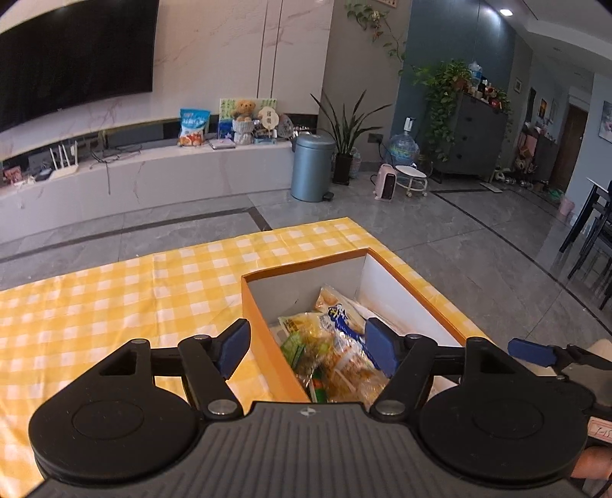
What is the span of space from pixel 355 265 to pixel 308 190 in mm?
1332

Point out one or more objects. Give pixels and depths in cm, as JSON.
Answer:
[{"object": "yellow-and-white checked cloth", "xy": [126, 291], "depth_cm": 44.4}]

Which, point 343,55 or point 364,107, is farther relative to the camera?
point 364,107

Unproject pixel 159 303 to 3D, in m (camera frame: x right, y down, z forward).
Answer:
(-0.251, 0.080, 0.435)

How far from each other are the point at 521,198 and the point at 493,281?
7.845ft

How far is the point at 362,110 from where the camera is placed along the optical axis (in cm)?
197.6

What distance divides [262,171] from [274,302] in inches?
56.55

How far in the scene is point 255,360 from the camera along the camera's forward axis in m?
0.381

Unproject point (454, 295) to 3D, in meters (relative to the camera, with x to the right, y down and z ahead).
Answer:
(0.656, 0.177, 1.151)

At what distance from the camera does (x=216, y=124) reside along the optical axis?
162.0 cm

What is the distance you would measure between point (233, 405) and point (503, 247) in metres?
2.047

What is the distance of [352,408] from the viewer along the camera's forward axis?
6.0cm

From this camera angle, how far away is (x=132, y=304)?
0.421 metres

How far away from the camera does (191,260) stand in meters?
0.540

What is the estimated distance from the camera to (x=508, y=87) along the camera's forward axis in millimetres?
2532

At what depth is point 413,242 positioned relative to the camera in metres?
1.483

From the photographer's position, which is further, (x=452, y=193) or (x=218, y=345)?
(x=452, y=193)

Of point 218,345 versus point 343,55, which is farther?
point 343,55
